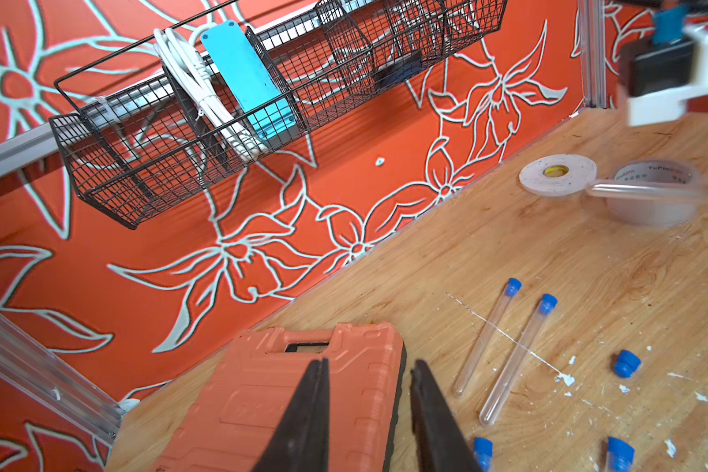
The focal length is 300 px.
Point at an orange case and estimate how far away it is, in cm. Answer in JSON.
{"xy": [222, 437], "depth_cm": 32.4}
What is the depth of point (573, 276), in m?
0.376
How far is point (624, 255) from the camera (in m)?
0.371
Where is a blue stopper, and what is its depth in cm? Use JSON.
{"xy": [627, 364], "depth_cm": 27.2}
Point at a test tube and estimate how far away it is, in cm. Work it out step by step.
Pixel: (498, 397)
Edges: (483, 424), (552, 295)
Size in pixels = √((552 − 483)² + (424 − 295)²) = 146 px
True size ≈ 15.7 cm
Depth = focal length × true size / size in pixels = 300 × 15.7 / 146 = 32.3 cm
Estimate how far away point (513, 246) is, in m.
0.457
